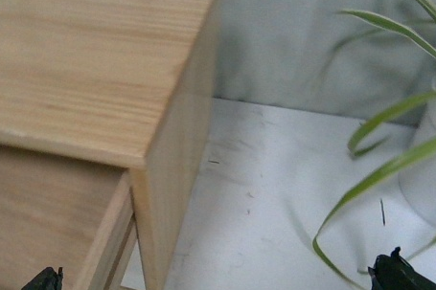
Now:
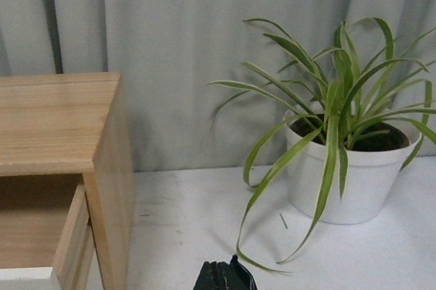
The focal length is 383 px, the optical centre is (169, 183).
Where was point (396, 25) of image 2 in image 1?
out of view
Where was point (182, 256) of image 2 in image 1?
[246, 230]
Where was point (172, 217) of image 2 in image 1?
[245, 173]
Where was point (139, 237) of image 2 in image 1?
[201, 192]
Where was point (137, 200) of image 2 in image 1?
[210, 139]
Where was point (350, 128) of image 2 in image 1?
out of view
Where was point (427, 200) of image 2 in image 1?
out of view
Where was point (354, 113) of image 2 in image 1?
out of view
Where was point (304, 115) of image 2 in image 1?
out of view
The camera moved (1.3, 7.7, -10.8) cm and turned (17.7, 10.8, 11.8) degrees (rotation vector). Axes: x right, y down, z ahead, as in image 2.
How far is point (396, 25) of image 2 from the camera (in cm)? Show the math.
In image 1: out of view, so can't triangulate
Depth by eye ≈ 56.1 cm
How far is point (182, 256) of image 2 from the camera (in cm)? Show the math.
In image 1: (246, 230)
Lens distortion: small
Without the rotation = (246, 230) rotated by (-17.7, -10.8, -11.8) degrees = (197, 345)
Disparity in y = 345 − 256 = 89 px
Pixels from centre = 345 − 183 = 162 px
Depth = (focal length × move down − pixels from centre × move ahead) / disparity = (383 × 7.7 − 162 × (-10.8)) / 89 = (2949.1 − (-1749.6)) / 89 = 4698.7 / 89 = 52.8 cm
